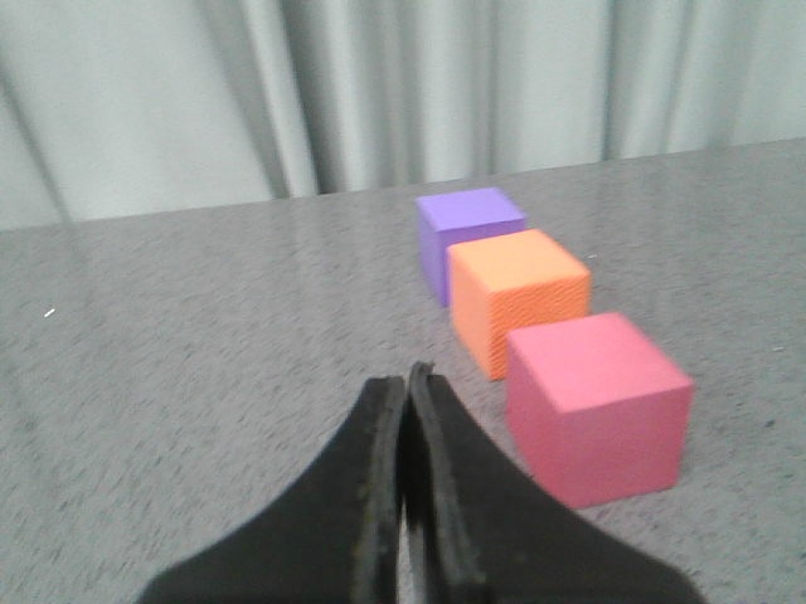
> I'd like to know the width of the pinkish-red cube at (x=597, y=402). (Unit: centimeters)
I'd estimate 9 centimeters.
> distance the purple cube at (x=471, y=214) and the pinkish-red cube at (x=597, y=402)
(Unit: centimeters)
Around 19 centimeters.
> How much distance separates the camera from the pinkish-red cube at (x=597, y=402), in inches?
It's 10 inches away.
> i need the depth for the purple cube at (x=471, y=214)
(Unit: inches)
I'd say 16 inches.
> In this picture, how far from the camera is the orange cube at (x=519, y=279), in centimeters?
Approximately 33 centimeters.
